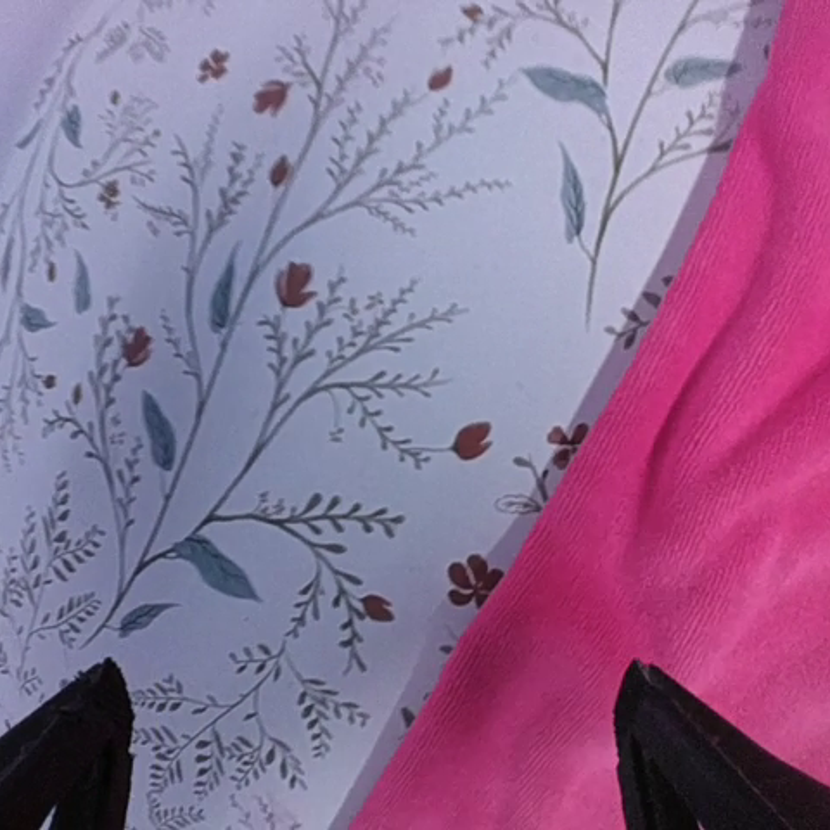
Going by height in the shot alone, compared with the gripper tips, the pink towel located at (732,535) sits higher.
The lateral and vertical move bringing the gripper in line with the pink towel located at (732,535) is 3 inches right and 0 inches up.
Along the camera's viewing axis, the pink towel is 5 inches out.
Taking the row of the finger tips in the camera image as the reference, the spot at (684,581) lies above it.
